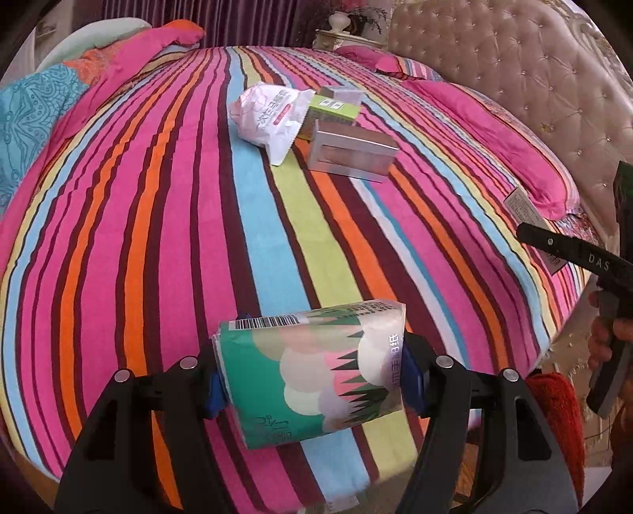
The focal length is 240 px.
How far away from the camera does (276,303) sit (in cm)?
14.9

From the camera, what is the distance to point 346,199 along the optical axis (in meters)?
0.22

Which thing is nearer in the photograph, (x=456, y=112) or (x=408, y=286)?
(x=408, y=286)

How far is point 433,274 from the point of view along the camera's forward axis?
18.8 centimetres

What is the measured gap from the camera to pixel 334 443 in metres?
0.11

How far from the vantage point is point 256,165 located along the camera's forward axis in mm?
227

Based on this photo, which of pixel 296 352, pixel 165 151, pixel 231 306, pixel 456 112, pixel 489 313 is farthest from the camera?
pixel 456 112

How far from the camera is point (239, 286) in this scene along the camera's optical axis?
0.15 meters

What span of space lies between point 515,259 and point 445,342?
185mm

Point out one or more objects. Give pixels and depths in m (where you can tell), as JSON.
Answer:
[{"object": "red mat", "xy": [554, 415]}, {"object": "white plastic bag", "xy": [269, 115], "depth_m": 0.211}, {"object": "green box", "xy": [332, 113], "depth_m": 0.238}, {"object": "padded headboard", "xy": [514, 79]}, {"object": "small grey box", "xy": [342, 94], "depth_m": 0.309}, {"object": "striped bed", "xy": [166, 237], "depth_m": 0.160}]

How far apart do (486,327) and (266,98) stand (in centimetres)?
30.4

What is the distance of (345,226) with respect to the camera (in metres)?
0.20

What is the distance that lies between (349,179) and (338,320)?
19.6 cm

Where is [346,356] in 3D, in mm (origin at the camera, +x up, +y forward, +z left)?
(-32, 74, -10)

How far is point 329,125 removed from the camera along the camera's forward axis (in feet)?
0.70

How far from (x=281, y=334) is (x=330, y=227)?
13.6 centimetres

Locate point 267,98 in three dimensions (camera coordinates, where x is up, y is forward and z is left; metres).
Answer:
(0.165, 0.210, 0.050)

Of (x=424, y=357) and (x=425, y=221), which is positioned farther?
(x=425, y=221)
